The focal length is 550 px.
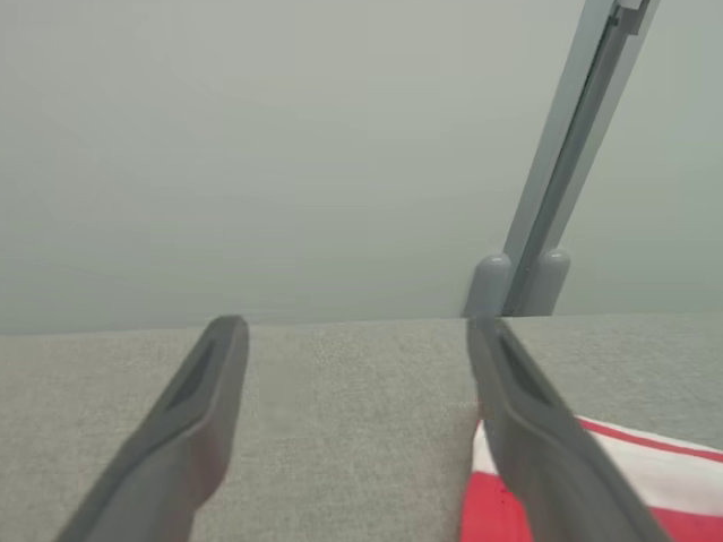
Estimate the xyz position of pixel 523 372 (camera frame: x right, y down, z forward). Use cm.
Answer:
(2.6, 1.6, 8.7)

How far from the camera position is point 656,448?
0.691 ft

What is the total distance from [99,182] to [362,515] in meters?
0.378

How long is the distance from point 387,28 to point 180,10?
15.4 centimetres

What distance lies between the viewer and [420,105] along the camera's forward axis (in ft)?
1.583

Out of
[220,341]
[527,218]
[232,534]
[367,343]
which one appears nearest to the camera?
[220,341]

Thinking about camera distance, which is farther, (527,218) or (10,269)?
(527,218)

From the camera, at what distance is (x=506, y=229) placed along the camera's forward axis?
58.8cm

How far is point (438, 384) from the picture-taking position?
0.242m

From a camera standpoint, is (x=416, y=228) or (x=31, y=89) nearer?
(x=31, y=89)

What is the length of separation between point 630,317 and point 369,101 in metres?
0.270

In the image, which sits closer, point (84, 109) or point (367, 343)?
point (367, 343)

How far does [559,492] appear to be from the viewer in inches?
2.67

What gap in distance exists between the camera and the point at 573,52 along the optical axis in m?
0.492

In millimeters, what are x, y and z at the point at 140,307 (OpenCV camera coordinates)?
(-208, 35, 527)

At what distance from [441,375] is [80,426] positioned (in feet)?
0.481

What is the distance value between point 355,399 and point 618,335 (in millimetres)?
160

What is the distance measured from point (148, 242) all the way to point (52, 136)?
4.44 inches

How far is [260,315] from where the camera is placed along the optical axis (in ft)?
1.844

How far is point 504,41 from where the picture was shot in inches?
18.47

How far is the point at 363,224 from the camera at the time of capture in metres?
0.537

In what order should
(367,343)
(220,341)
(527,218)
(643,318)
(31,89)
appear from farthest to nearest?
(527,218) > (31,89) > (643,318) > (367,343) > (220,341)

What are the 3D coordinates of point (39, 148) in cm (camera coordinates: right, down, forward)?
(-24.5, -9.3, 42.6)
